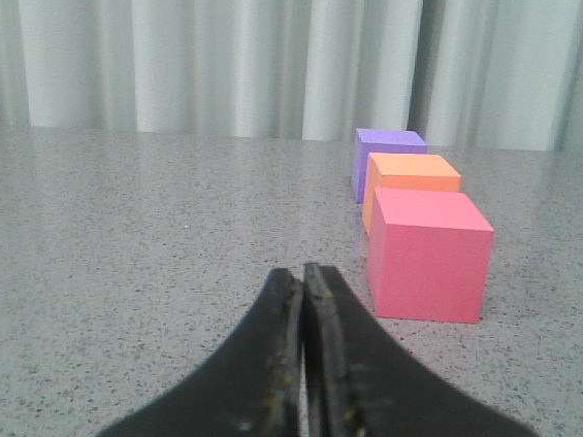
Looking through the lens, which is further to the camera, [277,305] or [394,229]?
[394,229]

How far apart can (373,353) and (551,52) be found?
71.8 centimetres

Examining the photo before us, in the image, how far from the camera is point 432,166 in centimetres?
38.7

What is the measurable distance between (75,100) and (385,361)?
2.415 feet

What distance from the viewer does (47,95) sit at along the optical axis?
69.3cm

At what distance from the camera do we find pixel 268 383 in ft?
0.236

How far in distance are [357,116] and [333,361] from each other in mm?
663

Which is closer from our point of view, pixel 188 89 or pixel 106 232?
pixel 106 232

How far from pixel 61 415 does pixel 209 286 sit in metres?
0.120

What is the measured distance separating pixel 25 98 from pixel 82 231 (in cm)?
41.4

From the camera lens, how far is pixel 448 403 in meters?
0.067

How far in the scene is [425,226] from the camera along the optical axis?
28.0 cm

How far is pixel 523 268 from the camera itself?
1.213 ft

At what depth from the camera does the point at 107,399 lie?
236 mm

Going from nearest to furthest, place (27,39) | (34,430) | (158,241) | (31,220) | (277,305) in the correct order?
(277,305) < (34,430) < (158,241) < (31,220) < (27,39)

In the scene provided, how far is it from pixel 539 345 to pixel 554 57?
0.524 meters

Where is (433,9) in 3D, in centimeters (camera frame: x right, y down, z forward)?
(19.1, -28.0, 66.2)

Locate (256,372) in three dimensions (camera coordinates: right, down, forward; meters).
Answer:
(-0.005, 0.022, 0.075)

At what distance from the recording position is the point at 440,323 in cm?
30.2

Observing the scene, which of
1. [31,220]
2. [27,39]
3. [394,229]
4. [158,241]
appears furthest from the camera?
[27,39]

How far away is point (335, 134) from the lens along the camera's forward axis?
71.7cm

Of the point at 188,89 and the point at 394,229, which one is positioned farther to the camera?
the point at 188,89

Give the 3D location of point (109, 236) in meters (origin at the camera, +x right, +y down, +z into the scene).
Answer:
(-0.138, 0.013, 0.391)
